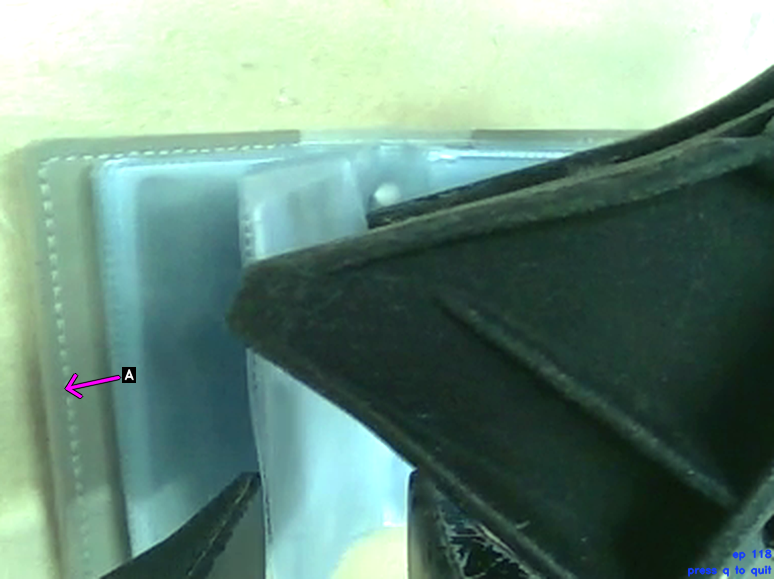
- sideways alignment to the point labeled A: left: 5 centimeters
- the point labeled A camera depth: 15 centimeters
